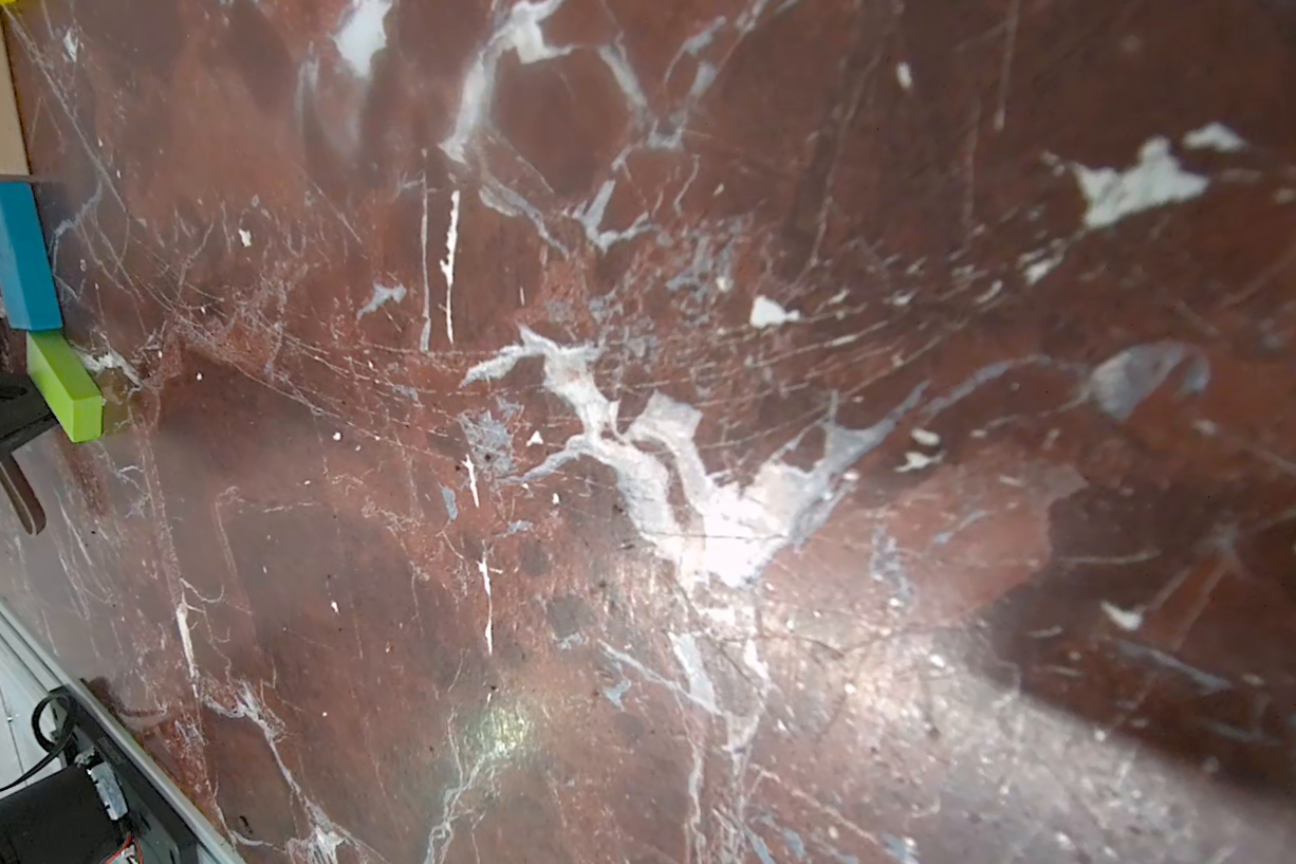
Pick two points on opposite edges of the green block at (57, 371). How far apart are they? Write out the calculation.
Real size ≈ 5.4 cm
Opposite edges: (33, 332), (97, 436)
Size in the image = √((97 − 33)² + (436 − 332)²) = 122 px
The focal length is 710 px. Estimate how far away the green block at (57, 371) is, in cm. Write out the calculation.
Depth = focal length × real size / size in the image = 710 × 5.4 / 122 = 31.4 cm
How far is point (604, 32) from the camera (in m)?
0.131
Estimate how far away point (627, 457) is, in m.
0.152
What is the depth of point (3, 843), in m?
0.410
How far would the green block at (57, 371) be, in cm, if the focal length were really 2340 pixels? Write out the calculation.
Depth = focal length × real size / size in the image = 2340 × 5.4 / 122 = 103.6 cm
